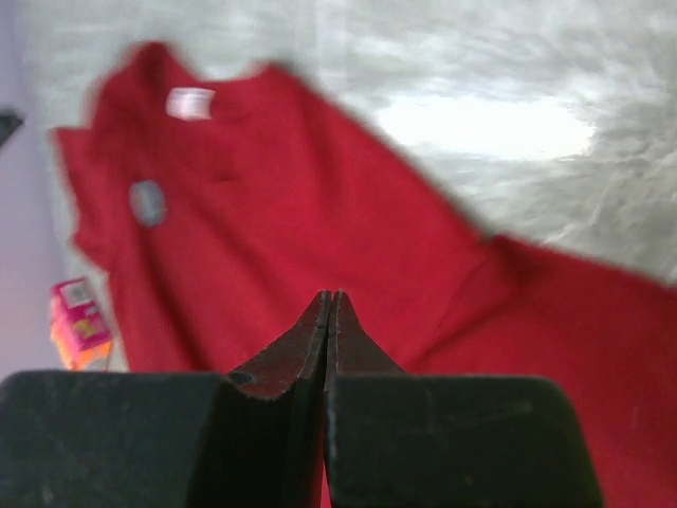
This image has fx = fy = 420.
> depth of the point at <23, 176>
[cm] Reply in plain English.
The point at <23, 176> sits about 60.6 centimeters away.
> Is distance camera to the point at <640, 238> smaller than 28 centimeters?
yes
> Along the viewing direction, how far away is the point at <496, 325> (cm)? Reply in plain English.
Close to 18.8 centimeters.
> depth of the point at <497, 358>
[cm] Reply in plain English.
I'd estimate 19.1 centimeters.
> please estimate depth for the point at <655, 298>
[cm] Reply in plain English.
14.8 centimeters from the camera.
